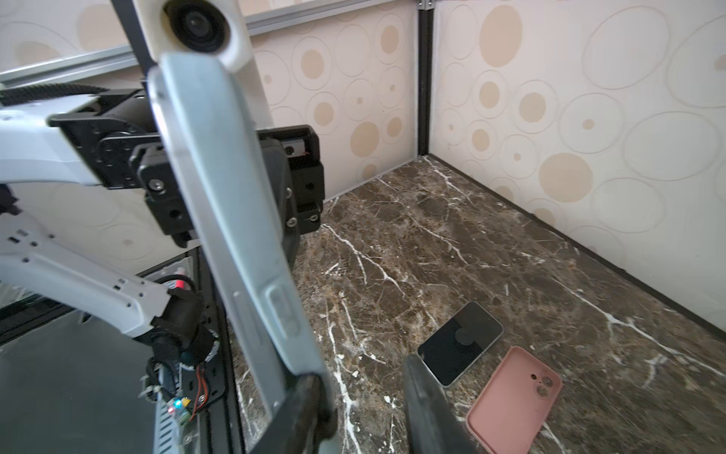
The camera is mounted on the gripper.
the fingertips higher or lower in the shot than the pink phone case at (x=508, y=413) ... higher
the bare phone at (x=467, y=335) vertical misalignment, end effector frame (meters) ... down 0.27
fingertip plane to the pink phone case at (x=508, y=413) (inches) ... 6
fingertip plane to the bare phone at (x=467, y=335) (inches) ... 10
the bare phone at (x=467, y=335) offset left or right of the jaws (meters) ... right 0.18
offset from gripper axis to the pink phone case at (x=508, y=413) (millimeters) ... right 211, down 303
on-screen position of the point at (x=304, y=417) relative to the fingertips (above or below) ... below
